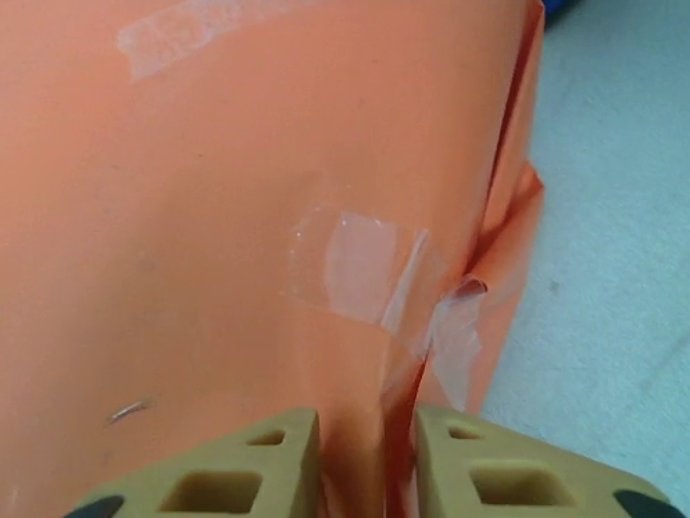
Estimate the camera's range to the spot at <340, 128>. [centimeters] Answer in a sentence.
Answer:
The spot at <340, 128> lies at roughly 10.6 cm from the camera.
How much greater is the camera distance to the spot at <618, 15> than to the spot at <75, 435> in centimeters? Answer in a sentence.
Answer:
Subtracting the depth of the spot at <75, 435> from that of the spot at <618, 15> gives 6.9 cm.
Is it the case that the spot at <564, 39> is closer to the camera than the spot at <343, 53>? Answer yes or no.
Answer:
No
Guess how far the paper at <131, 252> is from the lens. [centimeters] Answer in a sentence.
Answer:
In this image, the depth of the paper at <131, 252> is roughly 11.4 cm.
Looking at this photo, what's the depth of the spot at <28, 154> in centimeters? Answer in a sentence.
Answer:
By my estimate, the spot at <28, 154> is 13.4 cm from the camera.
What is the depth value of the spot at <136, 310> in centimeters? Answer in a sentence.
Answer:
In camera coordinates, the spot at <136, 310> has a depth of 11.0 cm.
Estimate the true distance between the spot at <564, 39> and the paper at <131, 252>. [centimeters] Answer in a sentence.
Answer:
The distance separating the spot at <564, 39> and the paper at <131, 252> is roughly 15.7 cm.
